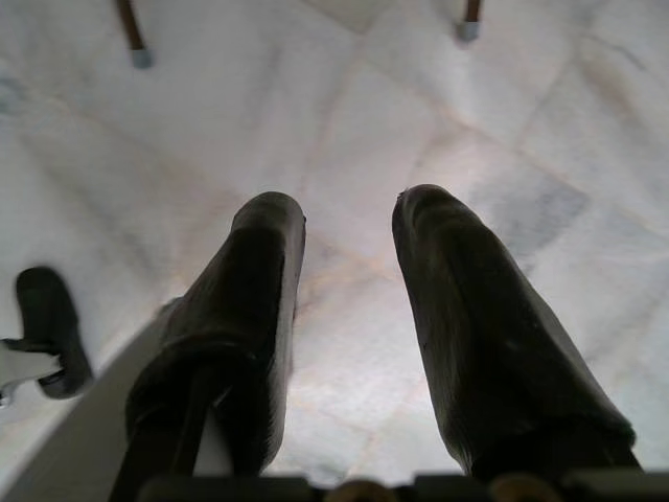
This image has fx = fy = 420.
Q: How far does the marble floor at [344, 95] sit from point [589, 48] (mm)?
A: 391 mm
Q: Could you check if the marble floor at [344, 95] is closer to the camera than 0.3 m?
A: No
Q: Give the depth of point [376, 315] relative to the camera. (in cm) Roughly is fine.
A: 66 cm
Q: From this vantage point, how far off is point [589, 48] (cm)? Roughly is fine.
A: 65 cm
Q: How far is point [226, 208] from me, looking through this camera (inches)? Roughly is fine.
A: 25 in
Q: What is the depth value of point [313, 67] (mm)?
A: 633 mm
